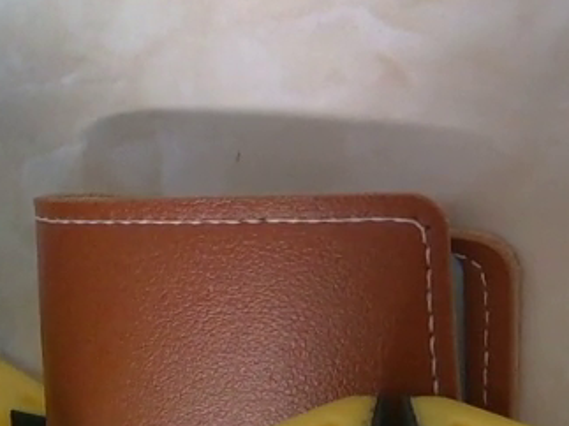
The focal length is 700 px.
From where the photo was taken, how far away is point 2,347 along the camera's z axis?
0.16m

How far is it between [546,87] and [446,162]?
17mm

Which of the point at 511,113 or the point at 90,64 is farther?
the point at 90,64

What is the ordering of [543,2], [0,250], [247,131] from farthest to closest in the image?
[0,250] > [247,131] > [543,2]

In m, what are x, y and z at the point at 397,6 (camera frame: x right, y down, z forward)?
(0.015, -0.028, 0.093)

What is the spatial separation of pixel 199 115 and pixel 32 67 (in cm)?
4.2

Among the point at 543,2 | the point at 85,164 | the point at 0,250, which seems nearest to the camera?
the point at 543,2

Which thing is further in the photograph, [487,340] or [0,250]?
[0,250]

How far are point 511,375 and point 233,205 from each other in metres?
0.04

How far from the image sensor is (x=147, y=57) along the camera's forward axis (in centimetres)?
12.1

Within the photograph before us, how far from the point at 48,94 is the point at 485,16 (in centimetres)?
8.7

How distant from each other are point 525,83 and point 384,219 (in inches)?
1.00

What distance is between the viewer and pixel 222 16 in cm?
11.0

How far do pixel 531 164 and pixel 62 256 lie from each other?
0.238 ft

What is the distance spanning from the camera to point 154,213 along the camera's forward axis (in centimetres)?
10.5

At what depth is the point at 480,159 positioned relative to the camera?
9.0 cm

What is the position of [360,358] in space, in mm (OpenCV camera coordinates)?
(11, 20, 96)

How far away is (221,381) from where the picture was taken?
105 millimetres

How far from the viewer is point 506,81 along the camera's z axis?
8.6cm

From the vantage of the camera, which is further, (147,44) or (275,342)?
(147,44)

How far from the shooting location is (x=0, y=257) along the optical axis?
0.512 ft

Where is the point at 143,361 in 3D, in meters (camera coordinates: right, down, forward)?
(-0.021, 0.022, 0.110)

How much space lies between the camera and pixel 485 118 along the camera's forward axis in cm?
8.8
